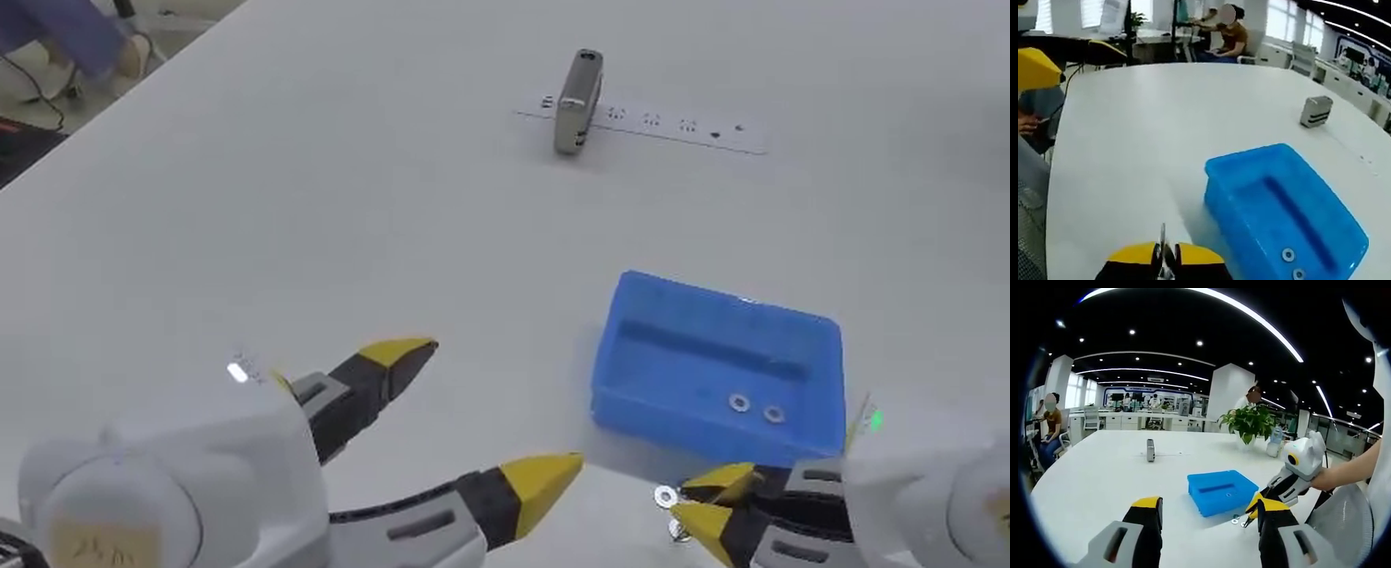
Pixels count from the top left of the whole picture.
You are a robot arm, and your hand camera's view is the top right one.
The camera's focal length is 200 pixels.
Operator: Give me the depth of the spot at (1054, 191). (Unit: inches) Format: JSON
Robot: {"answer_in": 6.7}
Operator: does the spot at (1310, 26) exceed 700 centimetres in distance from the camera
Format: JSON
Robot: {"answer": false}
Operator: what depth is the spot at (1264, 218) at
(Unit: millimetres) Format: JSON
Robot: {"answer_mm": 194}
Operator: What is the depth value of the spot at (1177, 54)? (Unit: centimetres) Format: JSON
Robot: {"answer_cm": 225.3}
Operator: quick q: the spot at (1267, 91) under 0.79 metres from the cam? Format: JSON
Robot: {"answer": true}
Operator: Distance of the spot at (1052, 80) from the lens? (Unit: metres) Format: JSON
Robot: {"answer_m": 0.078}
